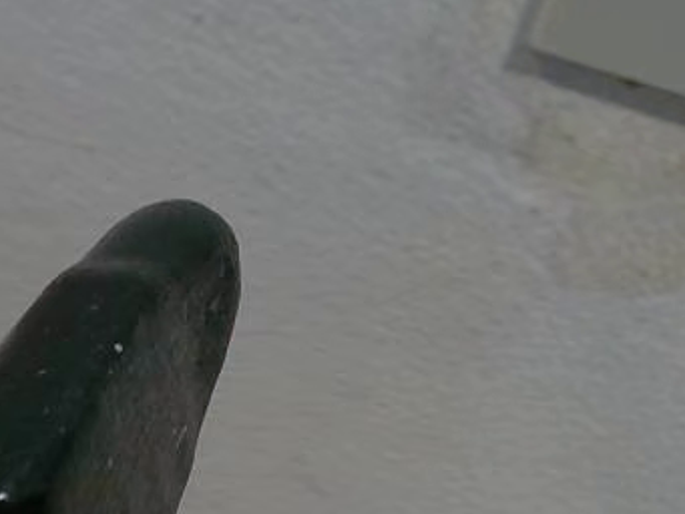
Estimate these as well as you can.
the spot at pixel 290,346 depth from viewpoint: 8.2 in
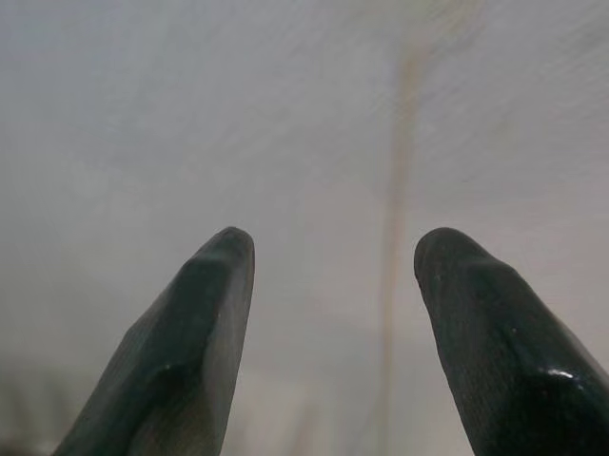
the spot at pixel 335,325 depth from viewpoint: 10.3 in
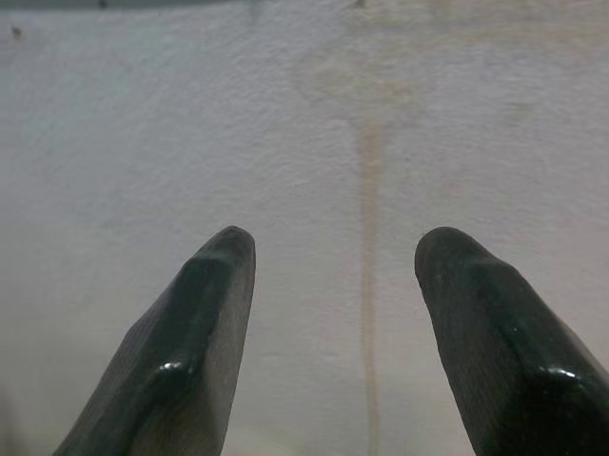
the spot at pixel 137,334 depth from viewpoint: 2.4 in
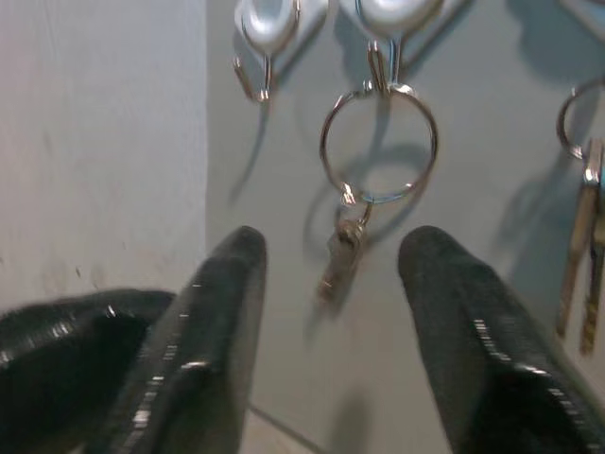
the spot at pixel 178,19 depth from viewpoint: 8.4 in
